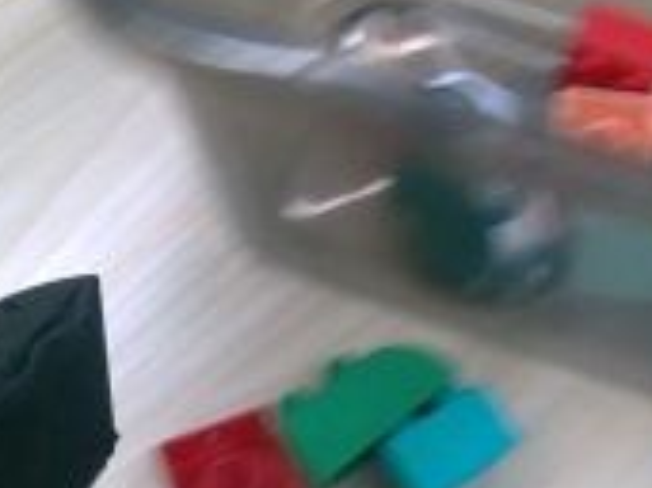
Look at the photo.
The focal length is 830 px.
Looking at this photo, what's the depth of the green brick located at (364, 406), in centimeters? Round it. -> 22 centimeters.
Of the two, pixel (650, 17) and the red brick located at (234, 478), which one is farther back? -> Pixel (650, 17).
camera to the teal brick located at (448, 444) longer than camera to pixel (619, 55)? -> No.
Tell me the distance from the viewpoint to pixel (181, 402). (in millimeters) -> 248 millimeters.
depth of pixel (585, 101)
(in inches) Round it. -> 10 inches.
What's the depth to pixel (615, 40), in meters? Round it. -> 0.26 meters.
